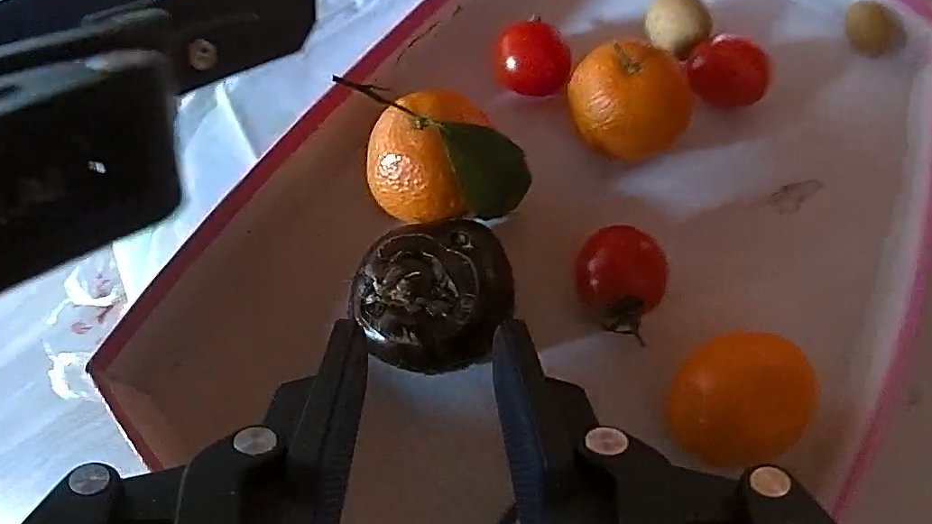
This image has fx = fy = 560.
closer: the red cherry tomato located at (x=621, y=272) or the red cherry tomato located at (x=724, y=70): the red cherry tomato located at (x=621, y=272)
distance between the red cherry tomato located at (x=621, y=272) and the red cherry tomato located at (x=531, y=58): 8.2 centimetres
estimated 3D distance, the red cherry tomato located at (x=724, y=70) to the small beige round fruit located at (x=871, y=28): 8.8 centimetres
